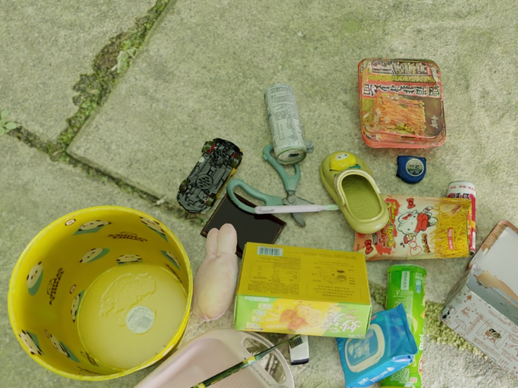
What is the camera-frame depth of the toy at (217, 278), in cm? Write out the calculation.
Edges: (226, 223), (208, 321)
Physical size parallel to the image plane ≈ 16.5 cm
Size in pixels = √((226 − 208)² + (321 − 223)²) = 100 px
Focal length ≈ 650 px
Depth = focal length × physical size / size in pixels = 650 × 16.5 / 100 = 107.2 cm
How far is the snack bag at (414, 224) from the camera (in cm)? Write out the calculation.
Edges: (356, 233), (474, 229)
Physical size parallel to the image plane ≈ 21.0 cm
Size in pixels = √((474 − 356)² + (233 − 229)²) = 118 px
Depth = focal length × physical size / size in pixels = 650 × 21.0 / 118 = 115.7 cm
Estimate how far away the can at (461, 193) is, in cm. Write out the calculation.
Edges: (470, 182), (470, 254)
Physical size parallel to the image plane ≈ 13.3 cm
Size in pixels = 254 − 182 = 72 px
Depth = focal length × physical size / size in pixels = 650 × 13.3 / 72 = 120.1 cm
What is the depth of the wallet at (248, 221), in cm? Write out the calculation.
Edges: (214, 210), (273, 243)
Physical size parallel to the image plane ≈ 12.1 cm
Size in pixels = √((273 − 214)² + (243 − 210)²) = 68 px
Depth = focal length × physical size / size in pixels = 650 × 12.1 / 68 = 115.7 cm
